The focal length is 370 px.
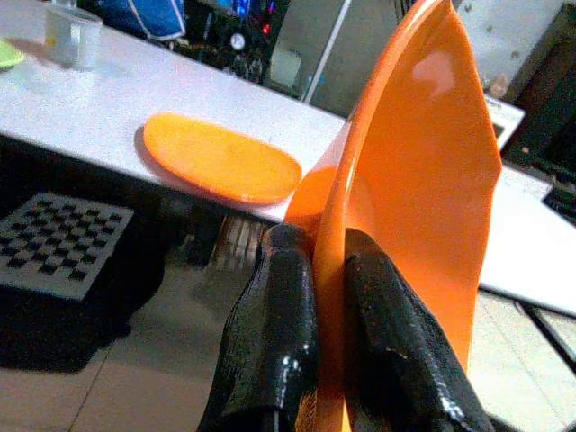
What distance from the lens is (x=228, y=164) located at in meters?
0.455

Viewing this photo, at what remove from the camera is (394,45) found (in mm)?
88

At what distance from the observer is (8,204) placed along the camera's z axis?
92.3 centimetres

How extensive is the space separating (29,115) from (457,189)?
43.6 centimetres

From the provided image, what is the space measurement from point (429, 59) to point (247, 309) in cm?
12.1

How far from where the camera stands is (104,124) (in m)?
0.441

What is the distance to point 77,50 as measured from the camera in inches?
22.17

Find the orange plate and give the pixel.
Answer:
(423, 162)

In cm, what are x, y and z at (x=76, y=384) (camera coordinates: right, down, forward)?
(-47.6, 38.8, 81.5)

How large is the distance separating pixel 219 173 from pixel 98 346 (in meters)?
0.703

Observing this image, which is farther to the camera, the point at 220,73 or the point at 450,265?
the point at 220,73

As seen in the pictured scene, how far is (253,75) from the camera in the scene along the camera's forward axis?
113.3 cm

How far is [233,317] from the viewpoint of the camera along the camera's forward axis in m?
0.064

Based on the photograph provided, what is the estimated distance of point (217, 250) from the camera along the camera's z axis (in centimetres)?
135.4

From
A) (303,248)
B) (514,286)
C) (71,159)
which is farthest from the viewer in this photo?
(514,286)

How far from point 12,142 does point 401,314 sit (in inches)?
16.09

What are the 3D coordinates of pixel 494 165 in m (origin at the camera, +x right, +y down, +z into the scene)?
(0.103, -0.023, 0.181)

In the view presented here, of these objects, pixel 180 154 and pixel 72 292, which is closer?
pixel 180 154
